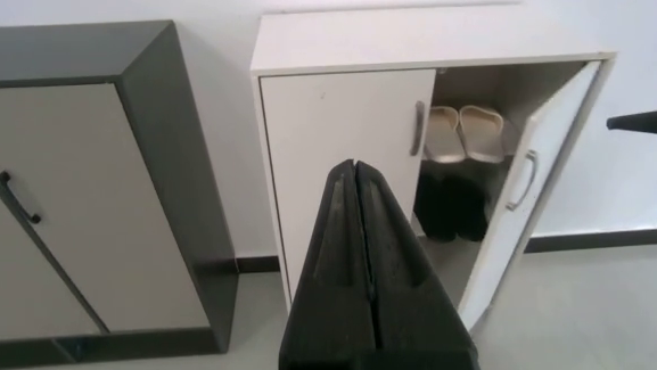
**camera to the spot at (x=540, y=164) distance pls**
66.0 cm

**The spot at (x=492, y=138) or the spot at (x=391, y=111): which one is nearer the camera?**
the spot at (x=391, y=111)

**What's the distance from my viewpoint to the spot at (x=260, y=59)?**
58.7 cm

